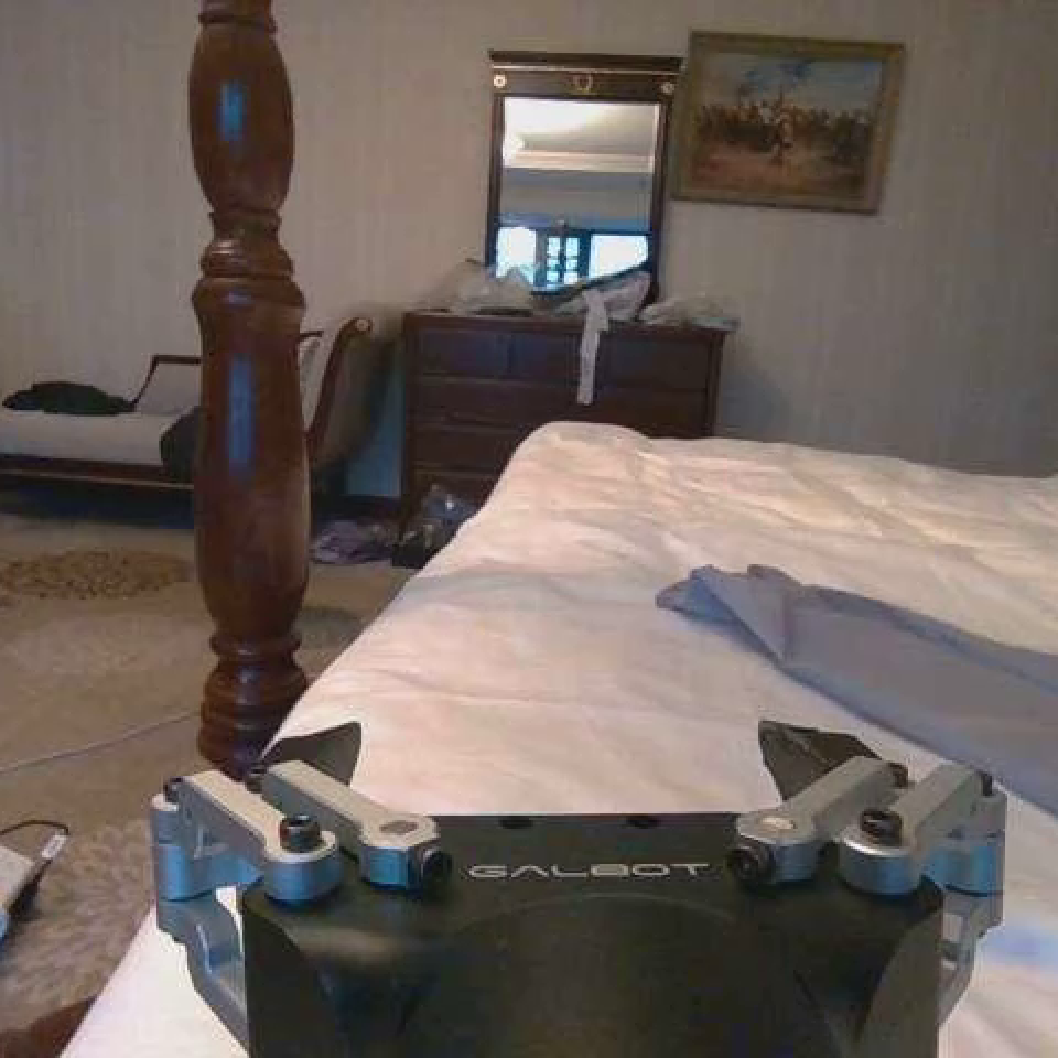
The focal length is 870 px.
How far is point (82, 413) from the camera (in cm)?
363.4
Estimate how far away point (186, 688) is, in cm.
193.6
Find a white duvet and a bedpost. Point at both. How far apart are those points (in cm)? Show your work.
White duvet: pixel (523, 682), depth ≈ 43.5 cm
Bedpost: pixel (250, 483), depth ≈ 71.7 cm
Gap across the image ≈ 25.2 cm
Depth gap = 71.7 - 43.5 = 28.2 cm
Total distance = √(gap across the image² + depth gap²) = √(25.2² + 28.2²) = 37.8 cm
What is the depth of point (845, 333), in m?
3.526
